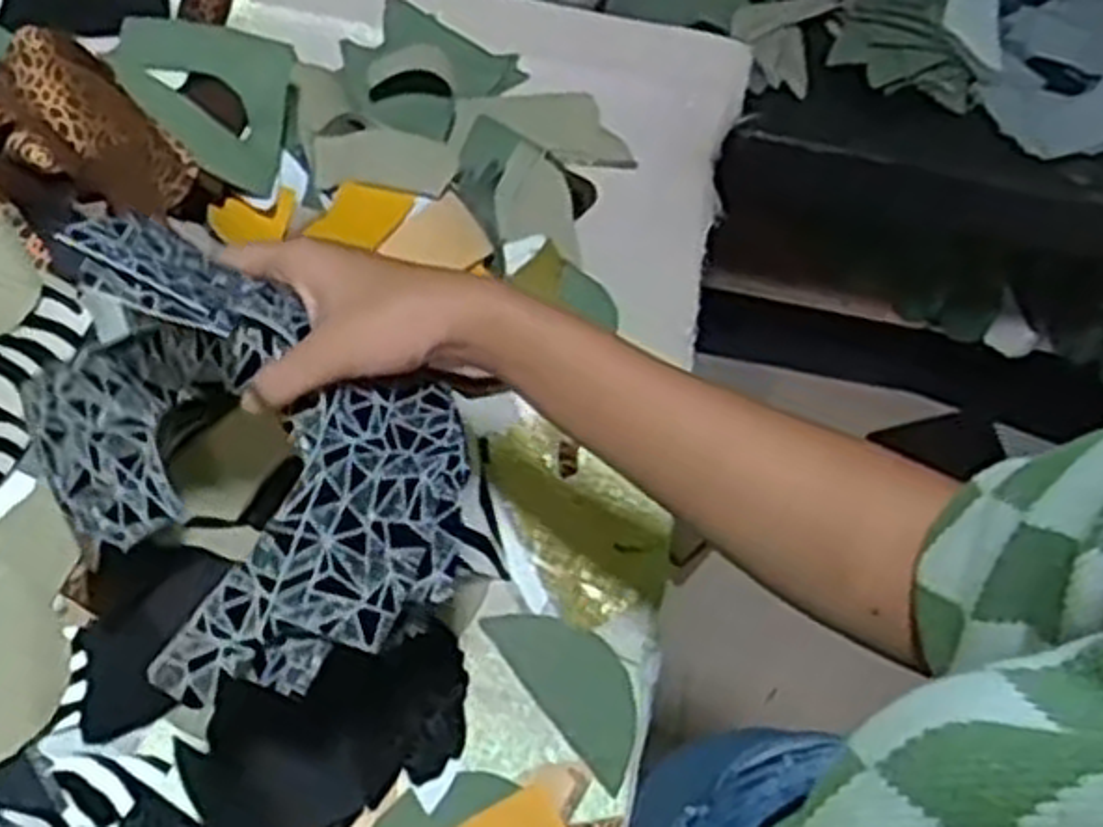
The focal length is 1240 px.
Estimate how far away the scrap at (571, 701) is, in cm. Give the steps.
Opposite edges: (486, 618), (621, 786)
Actual size ≈ 12.1 cm
Size in the image = √((621 − 486)² + (786 − 618)²) = 216 px
Distance from the camera = focal length × actual size / size in the image = 1240 × 12.1 / 216 = 69.5 cm
